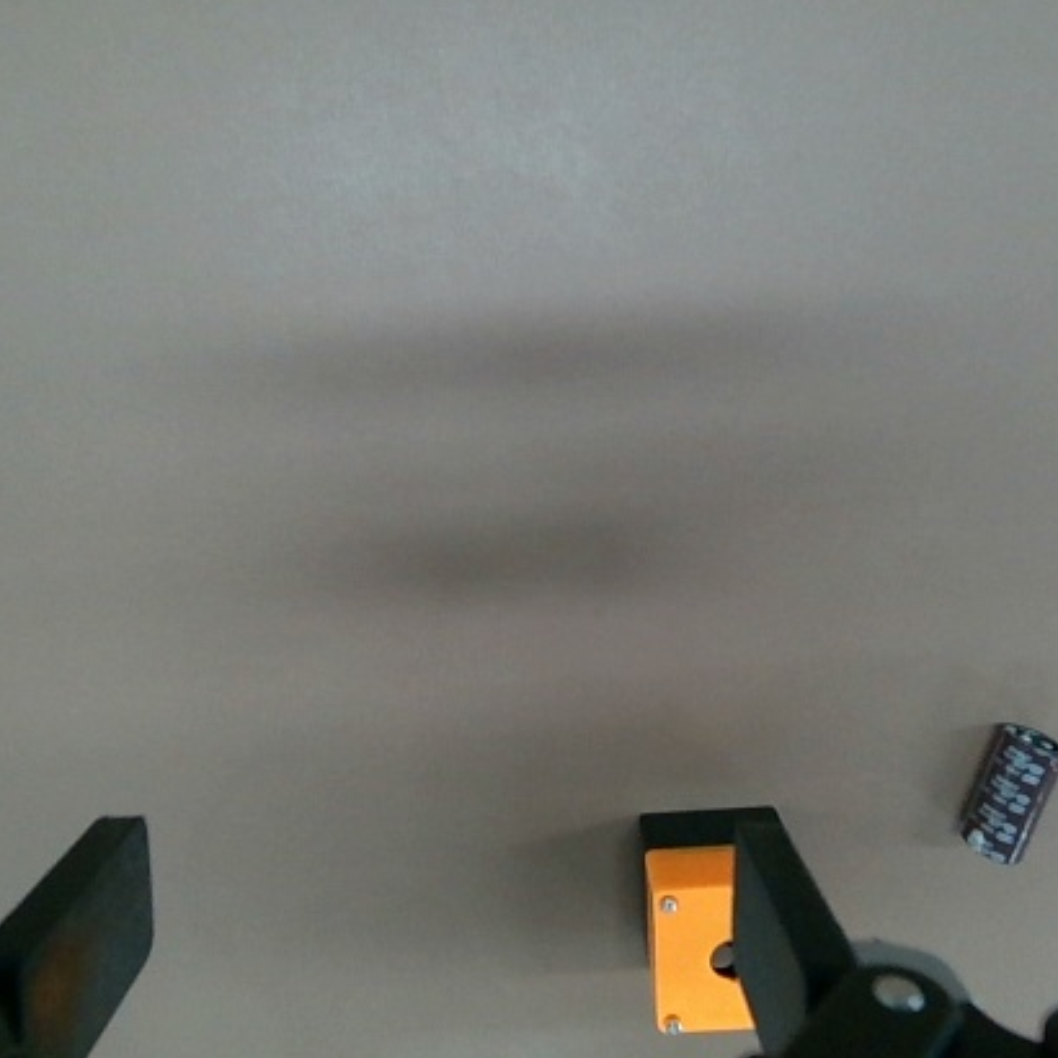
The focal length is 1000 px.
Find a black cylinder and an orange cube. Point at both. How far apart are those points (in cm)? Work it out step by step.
Black cylinder: pixel (1015, 793), depth ~ 47.9 cm
Orange cube: pixel (692, 945), depth ~ 45.9 cm
Difference across the image ~ 17.2 cm
Depth difference = 47.9 - 45.9 = 2.0 cm
Total distance = sqrt(difference across the image**2 + depth difference**2) = sqrt(17.2**2 + 2.0**2) = 17.3 cm
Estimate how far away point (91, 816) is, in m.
0.51
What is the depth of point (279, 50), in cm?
42.0
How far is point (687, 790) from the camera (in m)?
0.51
